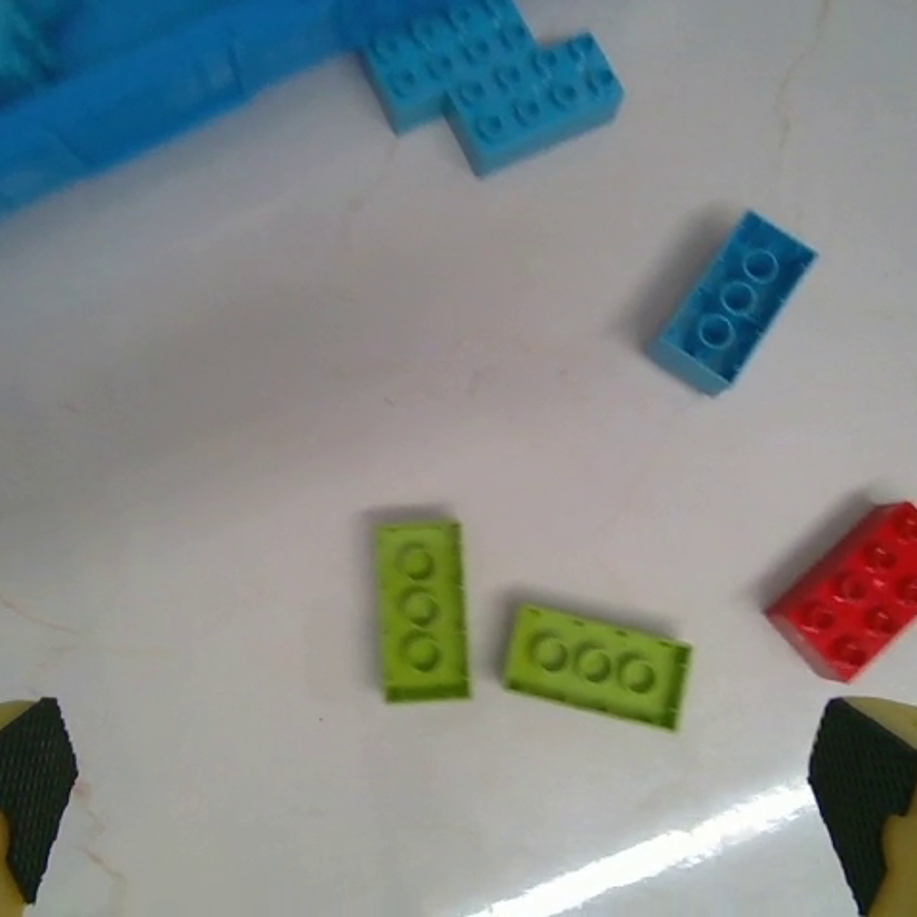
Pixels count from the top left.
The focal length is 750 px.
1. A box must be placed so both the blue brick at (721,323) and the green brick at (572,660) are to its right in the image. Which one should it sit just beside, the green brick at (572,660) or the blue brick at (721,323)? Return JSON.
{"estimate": "the green brick"}
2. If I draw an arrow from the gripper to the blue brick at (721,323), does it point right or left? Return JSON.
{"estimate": "right"}
